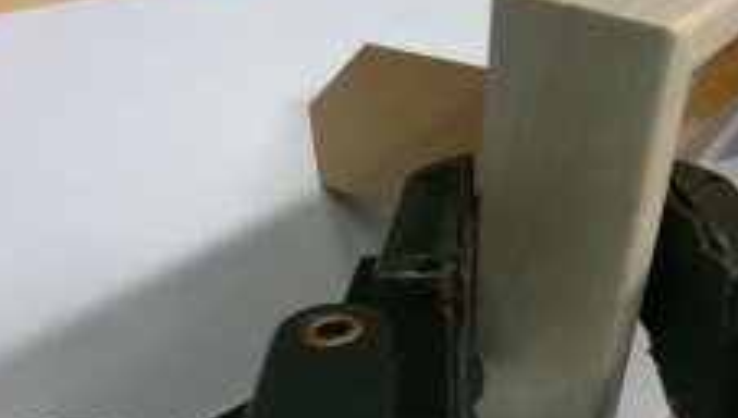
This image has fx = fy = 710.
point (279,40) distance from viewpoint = 34.4 cm.
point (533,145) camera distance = 8.1 cm.
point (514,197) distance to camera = 8.5 cm.
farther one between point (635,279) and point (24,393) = Point (24,393).
